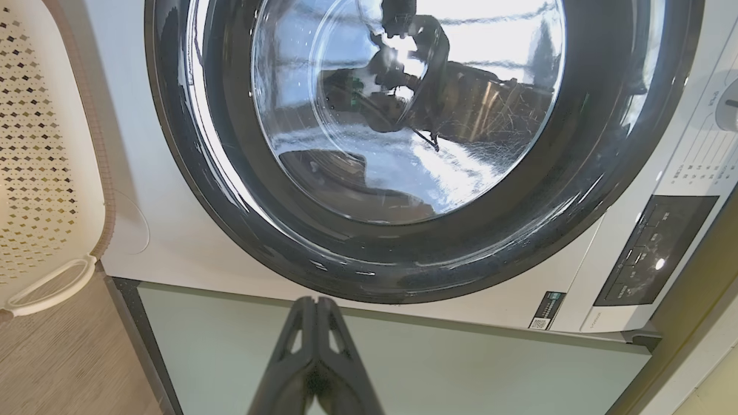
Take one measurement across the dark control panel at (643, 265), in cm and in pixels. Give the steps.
Physical span ≈ 14.5 cm
Endpoints: (619, 305), (686, 196)
Span in the image = √((686 − 619)² + (305 − 196)²) = 128 px
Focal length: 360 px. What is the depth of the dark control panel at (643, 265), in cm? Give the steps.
Distance = focal length × physical span ÷ span in the image = 360 × 14.5 ÷ 128 = 40.8 cm
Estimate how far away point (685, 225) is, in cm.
37.6
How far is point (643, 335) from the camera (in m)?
0.46
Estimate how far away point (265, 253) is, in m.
0.44
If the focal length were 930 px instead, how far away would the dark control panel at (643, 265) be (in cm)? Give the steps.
Distance = focal length × physical span ÷ span in the image = 930 × 14.5 ÷ 128 = 105.4 cm
